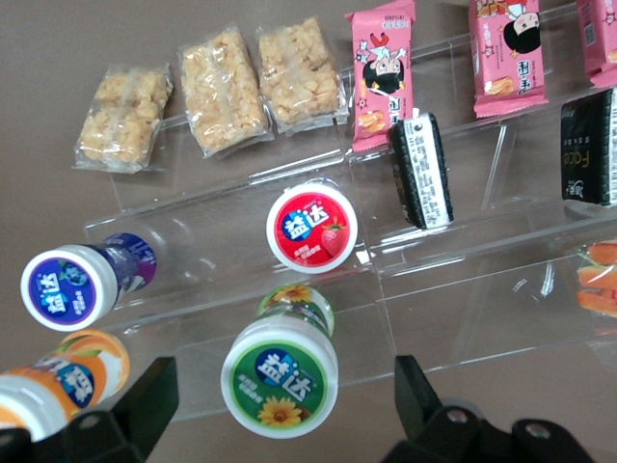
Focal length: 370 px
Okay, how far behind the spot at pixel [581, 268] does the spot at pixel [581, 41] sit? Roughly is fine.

The gap is 12 centimetres.

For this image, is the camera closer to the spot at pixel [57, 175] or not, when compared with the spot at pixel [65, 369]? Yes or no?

No

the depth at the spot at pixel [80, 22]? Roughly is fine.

About 38 centimetres from the camera.

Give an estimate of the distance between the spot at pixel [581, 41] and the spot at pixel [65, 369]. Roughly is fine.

Estimated: 50 centimetres.

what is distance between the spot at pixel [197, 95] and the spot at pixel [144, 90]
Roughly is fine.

Around 5 centimetres, point to point.

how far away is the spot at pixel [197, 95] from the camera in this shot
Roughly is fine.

35 centimetres or so.

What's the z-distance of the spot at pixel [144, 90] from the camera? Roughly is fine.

It's about 35 centimetres away.

